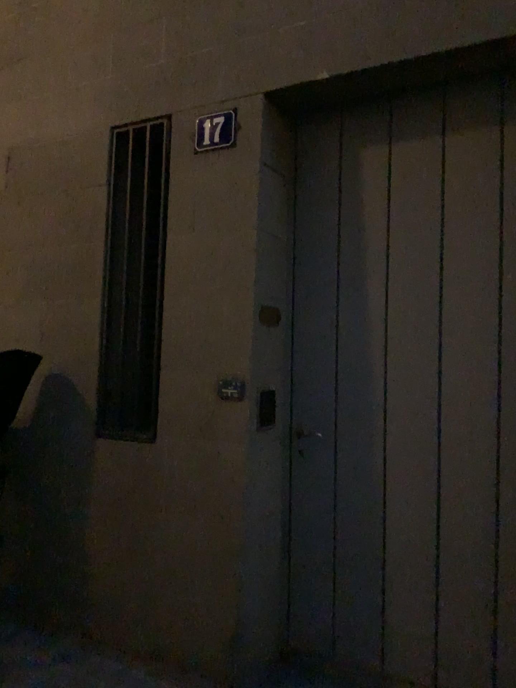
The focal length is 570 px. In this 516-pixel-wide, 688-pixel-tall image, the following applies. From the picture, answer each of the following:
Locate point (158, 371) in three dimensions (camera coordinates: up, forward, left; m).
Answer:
(-0.15, 2.45, 0.42)

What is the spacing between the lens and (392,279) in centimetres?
226

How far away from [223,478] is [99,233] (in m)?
1.27

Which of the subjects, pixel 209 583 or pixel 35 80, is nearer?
pixel 209 583

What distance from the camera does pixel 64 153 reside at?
2.84 meters

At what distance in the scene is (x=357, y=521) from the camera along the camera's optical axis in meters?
2.31

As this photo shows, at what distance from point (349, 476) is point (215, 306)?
34.6 inches

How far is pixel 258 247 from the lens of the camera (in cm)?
231

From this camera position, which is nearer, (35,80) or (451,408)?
(451,408)

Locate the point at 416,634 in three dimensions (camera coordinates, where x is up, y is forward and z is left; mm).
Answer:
(-1135, 2182, -608)

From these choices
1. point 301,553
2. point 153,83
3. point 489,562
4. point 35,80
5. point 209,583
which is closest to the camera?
point 489,562

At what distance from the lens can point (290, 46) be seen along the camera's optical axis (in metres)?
2.25

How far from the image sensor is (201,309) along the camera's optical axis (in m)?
2.37

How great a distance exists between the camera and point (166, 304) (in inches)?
96.5

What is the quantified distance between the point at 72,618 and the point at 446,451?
1.82m

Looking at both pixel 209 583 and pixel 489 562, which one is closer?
pixel 489 562

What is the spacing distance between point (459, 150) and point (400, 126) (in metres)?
0.26

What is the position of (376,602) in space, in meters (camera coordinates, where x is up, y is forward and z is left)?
(-1.05, 2.26, -0.47)

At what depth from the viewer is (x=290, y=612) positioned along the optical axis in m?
2.42

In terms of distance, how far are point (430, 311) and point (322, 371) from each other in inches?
19.6

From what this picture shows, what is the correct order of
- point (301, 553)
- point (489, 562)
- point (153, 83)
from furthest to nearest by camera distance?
point (153, 83)
point (301, 553)
point (489, 562)

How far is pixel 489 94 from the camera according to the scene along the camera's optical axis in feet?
6.85

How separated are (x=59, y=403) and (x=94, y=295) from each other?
1.75 feet
